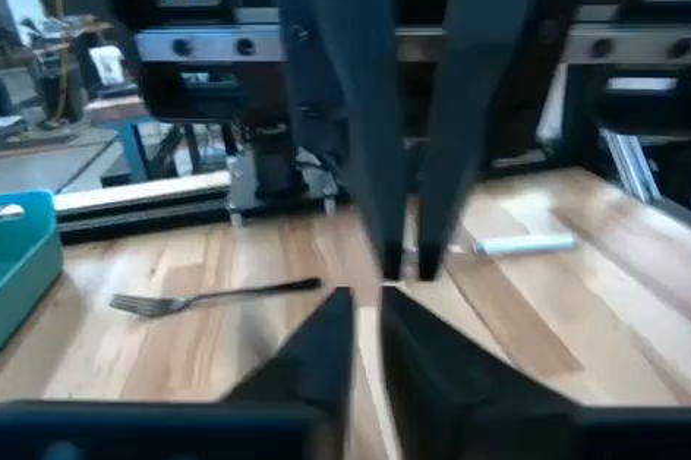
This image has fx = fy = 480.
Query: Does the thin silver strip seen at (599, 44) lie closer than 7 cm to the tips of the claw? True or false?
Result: false
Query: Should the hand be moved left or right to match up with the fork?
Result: left
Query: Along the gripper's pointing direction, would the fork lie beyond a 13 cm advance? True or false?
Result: true
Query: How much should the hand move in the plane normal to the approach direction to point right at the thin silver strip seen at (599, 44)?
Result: right: 6.6 cm, up: 5.8 cm
